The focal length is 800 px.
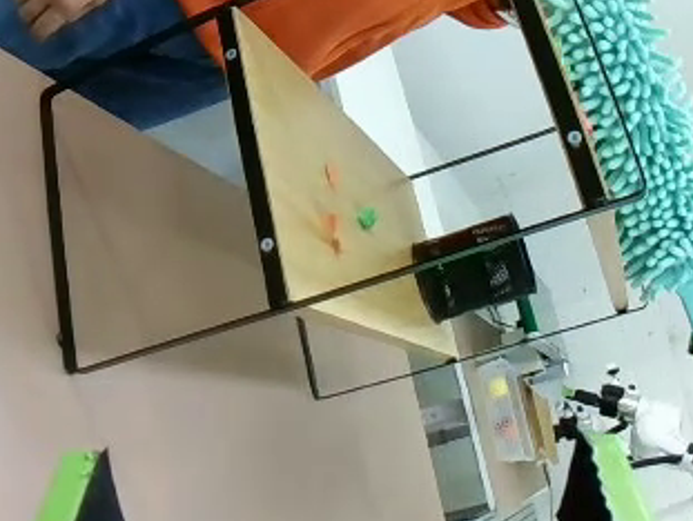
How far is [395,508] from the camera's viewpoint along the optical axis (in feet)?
3.431

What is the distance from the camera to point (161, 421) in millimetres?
594

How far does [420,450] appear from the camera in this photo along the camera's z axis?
48.96 inches

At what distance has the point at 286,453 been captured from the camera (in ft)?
2.584

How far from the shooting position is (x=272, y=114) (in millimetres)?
496

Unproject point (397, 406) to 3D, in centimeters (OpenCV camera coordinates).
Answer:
(7.9, 22.2, 120.9)

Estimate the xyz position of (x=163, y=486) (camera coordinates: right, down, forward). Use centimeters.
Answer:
(-13.5, 16.7, 56.8)

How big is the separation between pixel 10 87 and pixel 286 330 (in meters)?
0.440

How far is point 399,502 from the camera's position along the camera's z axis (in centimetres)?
106.8

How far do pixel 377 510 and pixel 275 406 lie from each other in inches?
10.69

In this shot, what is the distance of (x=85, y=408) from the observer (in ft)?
1.688

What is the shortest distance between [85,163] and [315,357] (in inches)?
17.01

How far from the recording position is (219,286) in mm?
766

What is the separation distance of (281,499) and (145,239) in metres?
0.283

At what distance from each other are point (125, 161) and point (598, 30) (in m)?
0.401

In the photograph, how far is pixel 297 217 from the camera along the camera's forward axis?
484 mm

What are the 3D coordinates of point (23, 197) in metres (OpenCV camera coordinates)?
(-0.224, -0.044, 0.526)

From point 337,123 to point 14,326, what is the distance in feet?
0.979
